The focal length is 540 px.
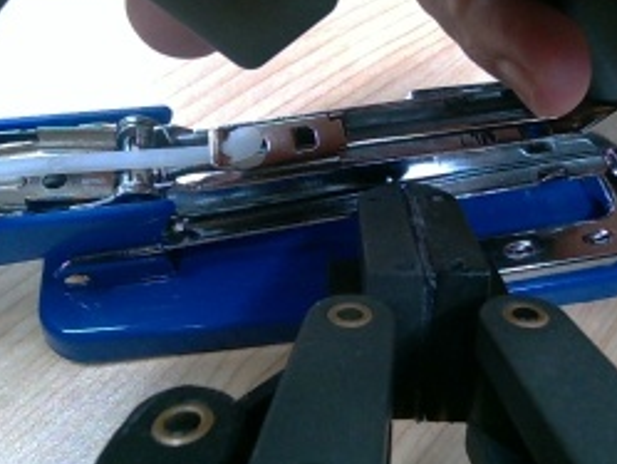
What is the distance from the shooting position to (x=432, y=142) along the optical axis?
0.338 feet

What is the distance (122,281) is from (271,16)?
0.062 m

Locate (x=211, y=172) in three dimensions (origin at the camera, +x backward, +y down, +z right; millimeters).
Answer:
(-99, -11, -17)

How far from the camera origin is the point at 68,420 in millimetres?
106

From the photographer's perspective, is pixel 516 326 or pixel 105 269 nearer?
pixel 516 326

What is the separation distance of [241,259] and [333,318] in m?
0.053

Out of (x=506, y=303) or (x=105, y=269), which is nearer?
(x=506, y=303)

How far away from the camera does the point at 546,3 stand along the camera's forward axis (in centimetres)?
7.5

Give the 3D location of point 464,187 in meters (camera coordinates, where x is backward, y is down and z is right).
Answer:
(-0.106, -0.009, 0.031)

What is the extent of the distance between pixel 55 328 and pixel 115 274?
0.015 meters

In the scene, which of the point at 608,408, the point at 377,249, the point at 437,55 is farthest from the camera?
the point at 437,55

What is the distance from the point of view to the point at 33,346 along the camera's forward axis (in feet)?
0.376

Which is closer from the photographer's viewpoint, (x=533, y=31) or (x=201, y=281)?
(x=533, y=31)

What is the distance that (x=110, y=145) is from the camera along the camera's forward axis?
102mm

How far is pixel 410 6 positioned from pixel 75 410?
15.3 centimetres

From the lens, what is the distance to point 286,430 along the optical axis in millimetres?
48

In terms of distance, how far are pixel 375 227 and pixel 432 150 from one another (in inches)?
1.24

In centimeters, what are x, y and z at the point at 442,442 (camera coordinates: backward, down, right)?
(-10.2, 4.1, 2.6)

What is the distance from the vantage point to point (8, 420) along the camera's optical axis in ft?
0.350

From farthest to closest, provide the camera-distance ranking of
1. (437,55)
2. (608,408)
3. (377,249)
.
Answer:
(437,55) > (377,249) > (608,408)

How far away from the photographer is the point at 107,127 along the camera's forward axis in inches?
4.10

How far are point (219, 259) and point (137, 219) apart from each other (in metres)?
0.022

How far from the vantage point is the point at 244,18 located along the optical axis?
2.85 inches
